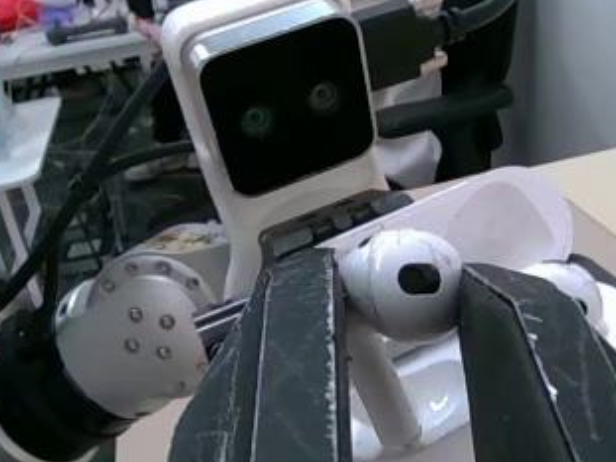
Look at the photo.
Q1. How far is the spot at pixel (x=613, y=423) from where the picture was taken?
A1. Around 6.4cm.

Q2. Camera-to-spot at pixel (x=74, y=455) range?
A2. Around 30.4cm.

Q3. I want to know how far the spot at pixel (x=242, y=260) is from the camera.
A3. Around 20.7cm.

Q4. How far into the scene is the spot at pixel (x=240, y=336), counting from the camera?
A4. Around 7.6cm.

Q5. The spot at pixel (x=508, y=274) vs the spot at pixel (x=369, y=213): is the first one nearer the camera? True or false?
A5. True.

